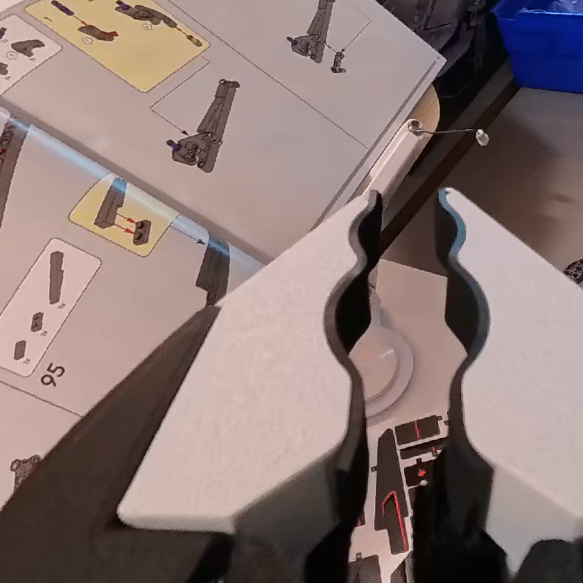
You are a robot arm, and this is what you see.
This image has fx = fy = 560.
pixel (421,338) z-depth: 45.5 cm.
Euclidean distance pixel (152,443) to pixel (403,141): 30.0 cm.
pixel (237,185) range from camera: 30.4 cm.
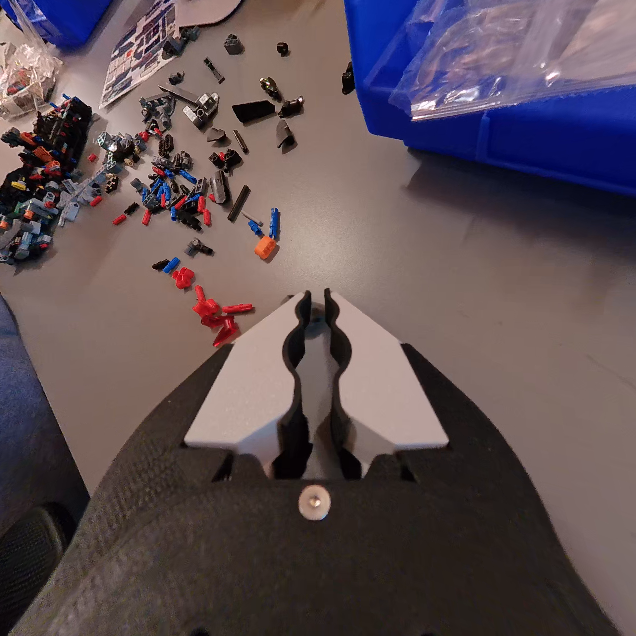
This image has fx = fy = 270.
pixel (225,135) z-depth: 24.5 cm.
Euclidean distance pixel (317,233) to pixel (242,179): 9.9 cm.
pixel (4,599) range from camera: 18.1 cm.
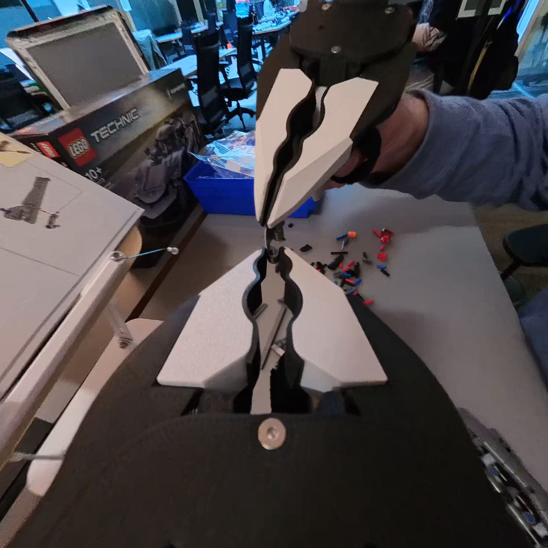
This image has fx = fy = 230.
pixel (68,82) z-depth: 55.7 cm.
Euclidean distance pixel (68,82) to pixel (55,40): 7.5 cm.
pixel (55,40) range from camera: 52.4 cm.
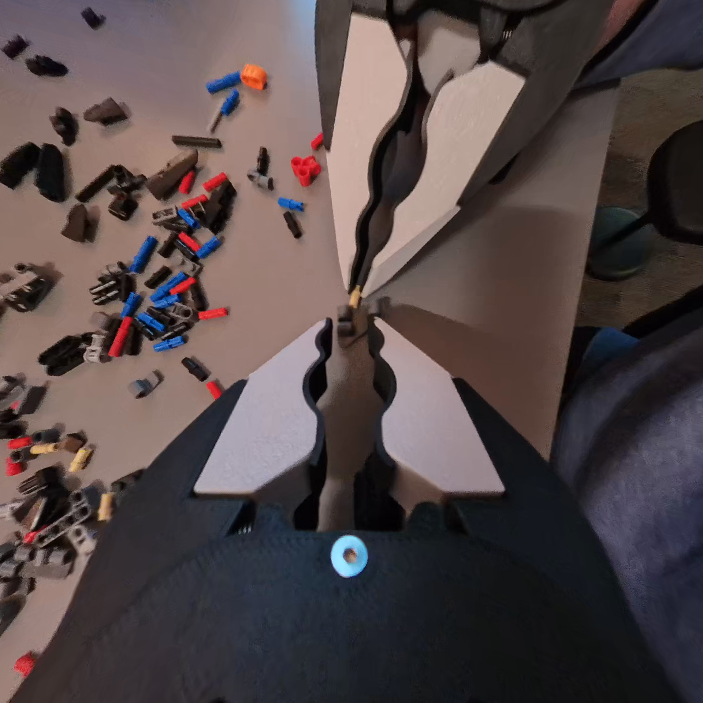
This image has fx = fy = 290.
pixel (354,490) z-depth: 15.1 cm.
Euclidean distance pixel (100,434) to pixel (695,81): 186.9 cm.
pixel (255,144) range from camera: 18.8 cm.
